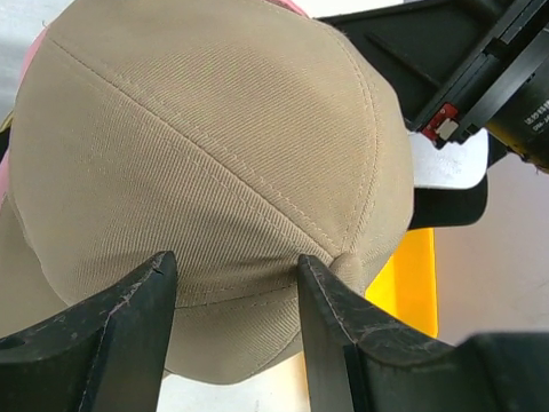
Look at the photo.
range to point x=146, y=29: 15.9 cm
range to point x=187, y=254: 15.0 cm
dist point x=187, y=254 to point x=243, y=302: 2.5 cm
